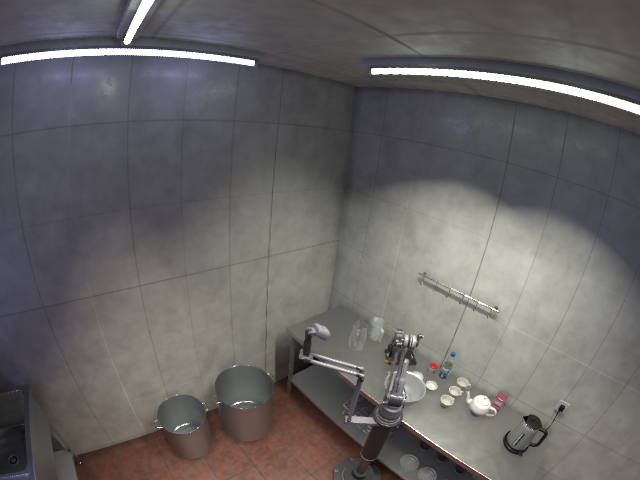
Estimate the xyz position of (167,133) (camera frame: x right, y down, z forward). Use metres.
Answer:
(-0.773, -0.540, 1.337)

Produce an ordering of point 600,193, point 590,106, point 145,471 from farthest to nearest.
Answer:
point 145,471
point 600,193
point 590,106

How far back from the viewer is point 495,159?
1454 mm

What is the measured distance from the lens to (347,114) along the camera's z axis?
209.9 cm

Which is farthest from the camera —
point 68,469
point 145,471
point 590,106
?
point 145,471

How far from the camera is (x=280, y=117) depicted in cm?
174.9

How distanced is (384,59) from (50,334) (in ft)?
7.24

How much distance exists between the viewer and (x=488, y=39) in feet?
2.08

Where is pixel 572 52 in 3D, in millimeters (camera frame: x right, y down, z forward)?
(659, -489, 483)

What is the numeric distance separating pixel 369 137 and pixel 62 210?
1984 mm

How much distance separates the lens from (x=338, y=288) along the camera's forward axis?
8.577 feet

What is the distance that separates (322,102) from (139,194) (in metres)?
1.30

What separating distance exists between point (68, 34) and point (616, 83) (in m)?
1.80

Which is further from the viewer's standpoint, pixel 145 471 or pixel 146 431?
pixel 146 431

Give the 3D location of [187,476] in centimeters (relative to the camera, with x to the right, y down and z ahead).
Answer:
(-95.4, 170.3, 156.4)

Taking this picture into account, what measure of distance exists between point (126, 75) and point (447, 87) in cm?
168.1

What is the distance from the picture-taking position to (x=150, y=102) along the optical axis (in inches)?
47.84

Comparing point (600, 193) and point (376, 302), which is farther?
point (376, 302)

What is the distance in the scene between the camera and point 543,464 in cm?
128.7

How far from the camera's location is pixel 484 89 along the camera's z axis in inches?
49.51

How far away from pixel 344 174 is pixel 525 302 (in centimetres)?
157.2

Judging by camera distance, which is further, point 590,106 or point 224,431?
point 224,431

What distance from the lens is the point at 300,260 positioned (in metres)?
2.30
